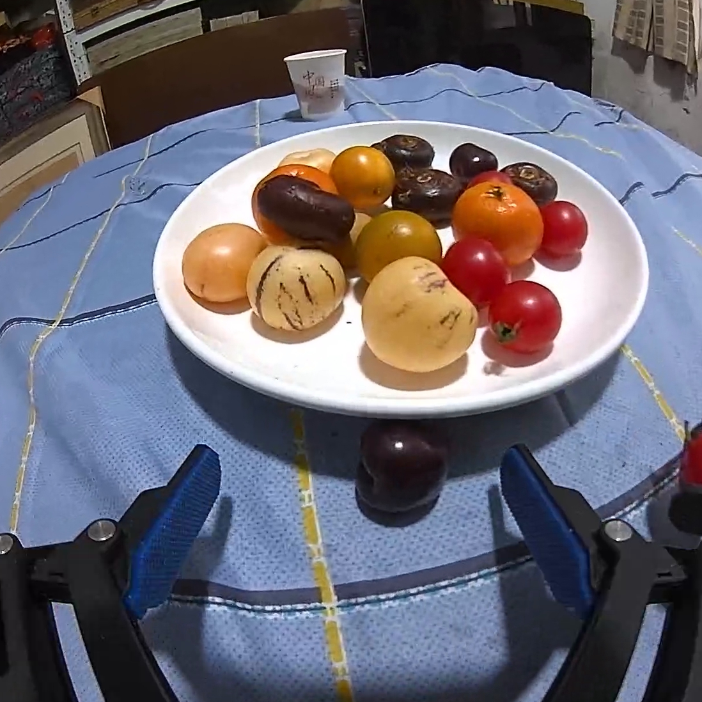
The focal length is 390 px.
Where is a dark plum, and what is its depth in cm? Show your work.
Location: (402, 465)
Endpoints: (358, 464), (447, 472)
Apparent size = sqrt((447 - 358)**2 + (472 - 464)**2) = 89 px
True size ~ 2.6 cm
Distance = focal length * true size / apparent size = 390 * 2.6 / 89 = 11.4 cm
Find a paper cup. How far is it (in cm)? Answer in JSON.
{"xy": [316, 83], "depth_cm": 37.1}
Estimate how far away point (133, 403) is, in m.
0.160
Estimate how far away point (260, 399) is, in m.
0.159
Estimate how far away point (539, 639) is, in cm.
8.7
